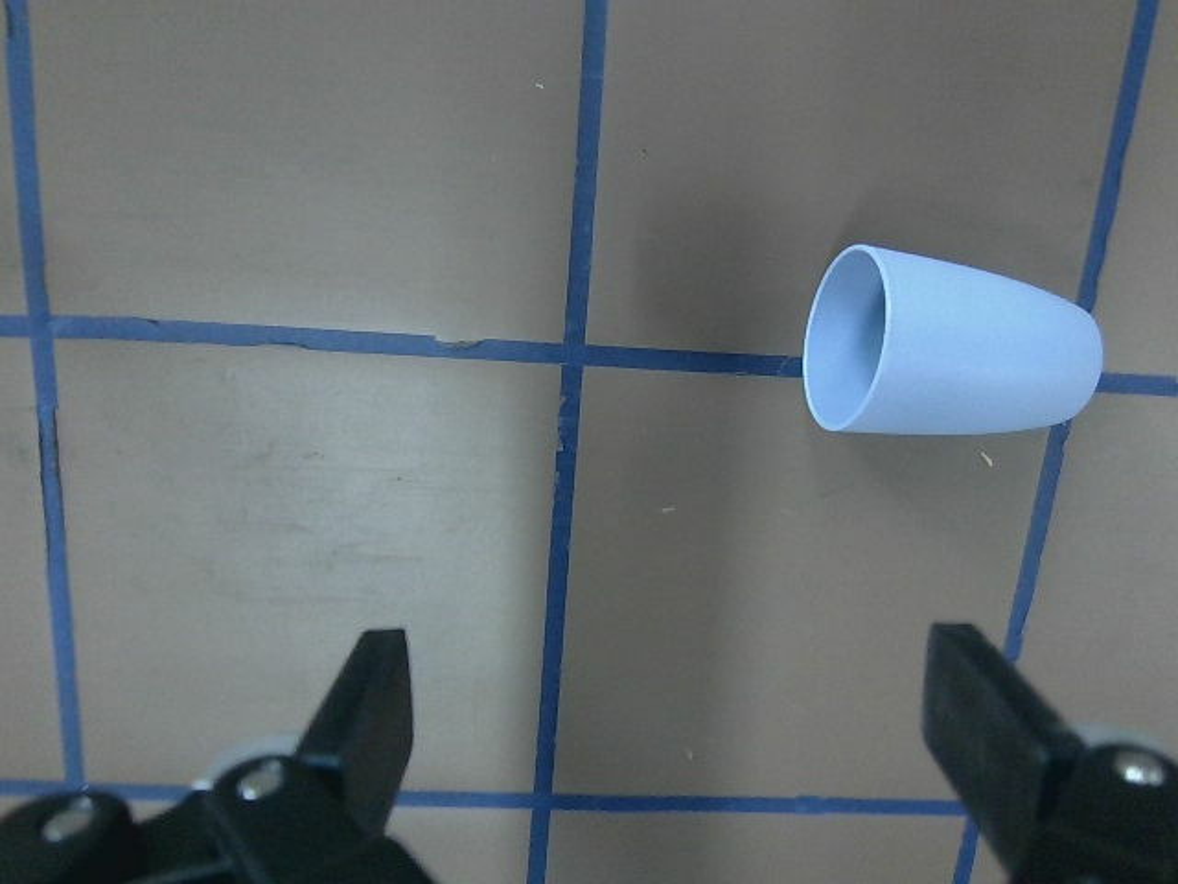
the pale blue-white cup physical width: 0.069 m
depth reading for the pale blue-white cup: 0.327 m
